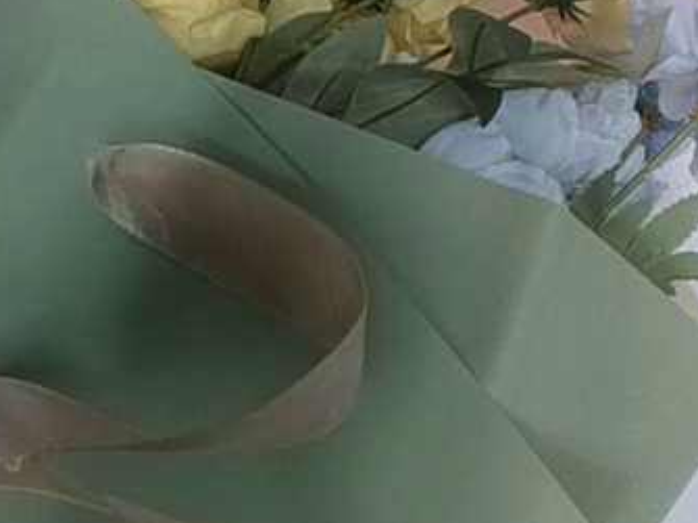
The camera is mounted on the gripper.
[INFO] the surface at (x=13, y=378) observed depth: 16 centimeters
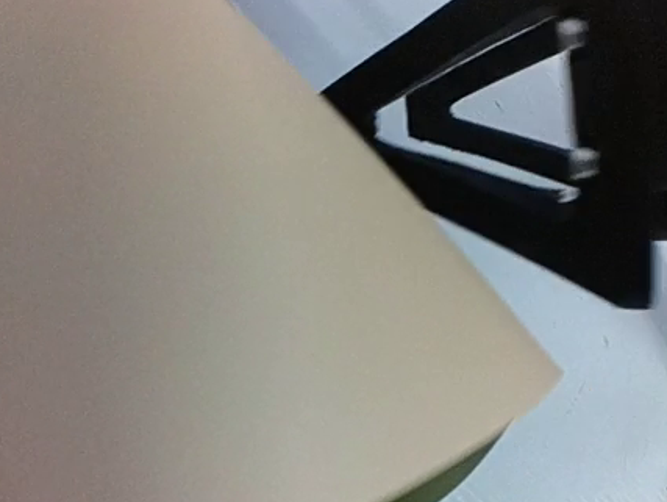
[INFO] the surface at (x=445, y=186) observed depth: 11 centimeters
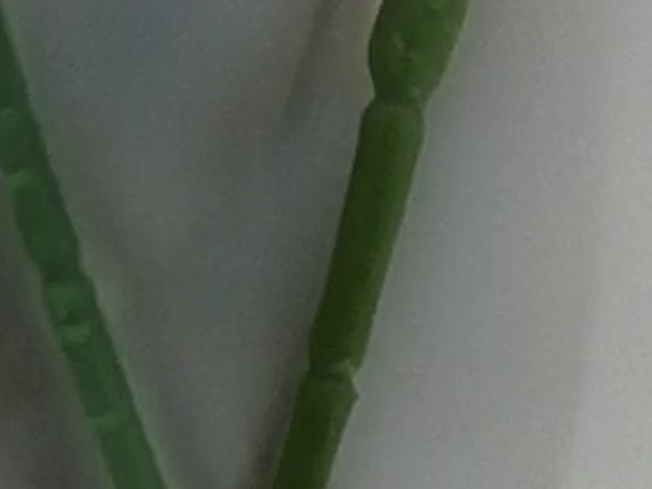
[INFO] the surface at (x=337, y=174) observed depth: 8 centimeters
